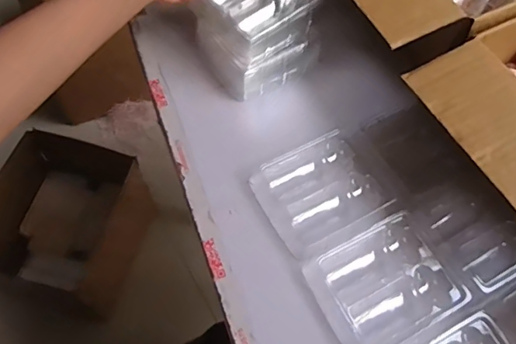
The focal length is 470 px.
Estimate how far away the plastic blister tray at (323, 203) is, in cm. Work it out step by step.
Endpoints: (270, 224), (383, 162)
Real span ≈ 11.2 cm
Span in pixels = √((383 - 270)² + (224 - 162)²) = 129 px
Distance = focal length · real span / span in pixels = 470 · 11.2 / 129 = 40.8 cm
